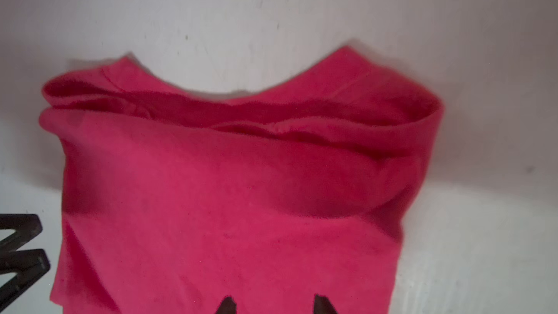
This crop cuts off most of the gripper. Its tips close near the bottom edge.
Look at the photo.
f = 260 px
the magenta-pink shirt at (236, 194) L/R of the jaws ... left
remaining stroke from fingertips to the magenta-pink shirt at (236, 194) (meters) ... 0.061
